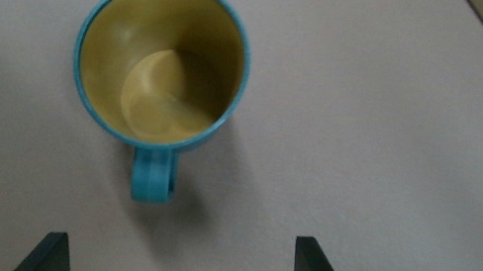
Query: Left/right offset of the mug with respect to the end effector? Use millimetres.
Result: 21 millimeters to the left
Query: How far is the mug in front of your fingers, counting only the direction they point? Use millimetres.
Result: 118 millimeters
Query: To aim straight at the mug, how far up or down in the gripper's frame should the gripper travel? Use millimetres.
Result: 94 millimeters up
